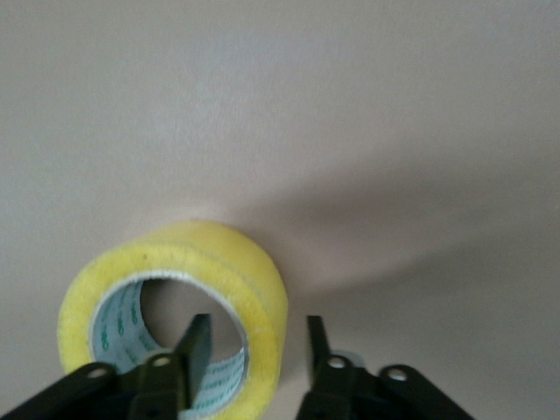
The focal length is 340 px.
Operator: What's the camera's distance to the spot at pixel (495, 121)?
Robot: 18 cm
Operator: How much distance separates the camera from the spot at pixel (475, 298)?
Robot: 19 cm
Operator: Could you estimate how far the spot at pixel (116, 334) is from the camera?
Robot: 18 cm
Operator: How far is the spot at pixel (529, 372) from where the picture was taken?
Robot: 19 cm
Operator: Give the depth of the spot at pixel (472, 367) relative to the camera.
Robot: 20 cm
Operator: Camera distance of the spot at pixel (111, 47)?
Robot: 19 cm
